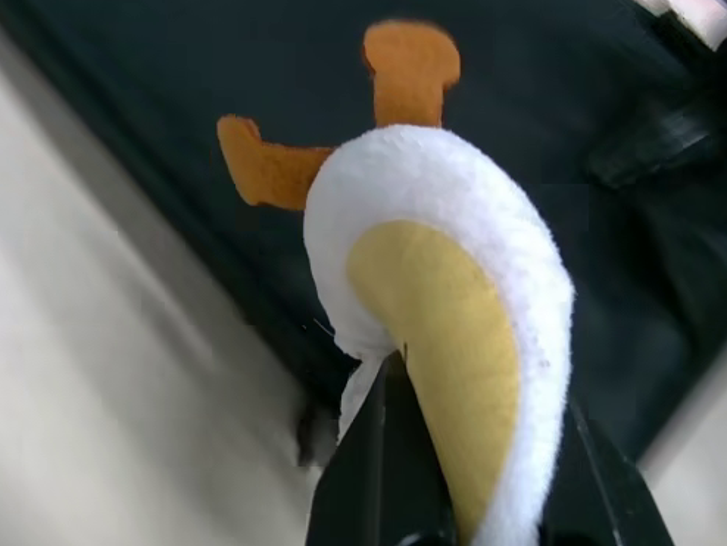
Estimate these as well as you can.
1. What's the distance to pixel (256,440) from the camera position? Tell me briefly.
Pixel (256,440) sits 0.15m from the camera.
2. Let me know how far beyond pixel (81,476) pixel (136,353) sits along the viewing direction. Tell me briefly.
Relative to pixel (81,476), pixel (136,353) is further back by 0.02m.
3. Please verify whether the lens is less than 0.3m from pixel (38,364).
yes
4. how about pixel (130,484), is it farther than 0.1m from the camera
yes
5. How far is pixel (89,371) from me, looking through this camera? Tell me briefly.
The distance between the lens and pixel (89,371) is 0.15m.
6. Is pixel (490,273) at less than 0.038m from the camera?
no
